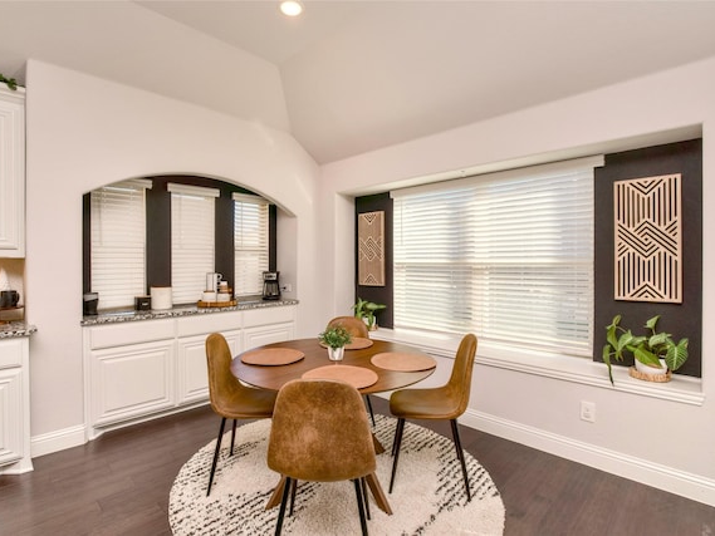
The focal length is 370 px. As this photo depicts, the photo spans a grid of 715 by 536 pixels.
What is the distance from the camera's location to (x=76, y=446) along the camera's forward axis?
2.76 m

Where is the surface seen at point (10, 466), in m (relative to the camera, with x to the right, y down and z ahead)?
(-2.28, 1.30, 2.38)

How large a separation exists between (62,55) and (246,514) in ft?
11.0

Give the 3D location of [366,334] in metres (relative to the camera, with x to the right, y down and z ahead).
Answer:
(0.07, 0.58, 3.27)

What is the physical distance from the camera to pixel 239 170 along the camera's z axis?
3.79 meters

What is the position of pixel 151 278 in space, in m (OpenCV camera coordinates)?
(-2.09, 0.10, 3.72)

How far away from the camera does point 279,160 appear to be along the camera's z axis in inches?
164

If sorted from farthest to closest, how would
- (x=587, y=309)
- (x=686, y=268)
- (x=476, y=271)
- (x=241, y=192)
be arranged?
(x=241, y=192) > (x=476, y=271) > (x=587, y=309) > (x=686, y=268)

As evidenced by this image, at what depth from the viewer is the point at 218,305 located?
12.6 feet

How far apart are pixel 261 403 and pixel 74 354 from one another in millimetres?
1616

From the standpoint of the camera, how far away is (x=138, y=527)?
192 centimetres

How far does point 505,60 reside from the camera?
2.63m

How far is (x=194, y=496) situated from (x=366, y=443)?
4.13 ft

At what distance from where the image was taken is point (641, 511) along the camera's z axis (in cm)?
215

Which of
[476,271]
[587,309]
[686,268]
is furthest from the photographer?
[476,271]

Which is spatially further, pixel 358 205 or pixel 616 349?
pixel 358 205

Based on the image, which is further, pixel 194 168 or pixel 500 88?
pixel 194 168

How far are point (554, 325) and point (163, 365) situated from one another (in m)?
3.39

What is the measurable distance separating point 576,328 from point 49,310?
13.2ft

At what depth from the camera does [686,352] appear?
2.48 meters

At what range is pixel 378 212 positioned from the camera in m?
4.35

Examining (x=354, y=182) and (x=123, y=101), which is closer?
(x=123, y=101)

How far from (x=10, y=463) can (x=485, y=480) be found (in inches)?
121
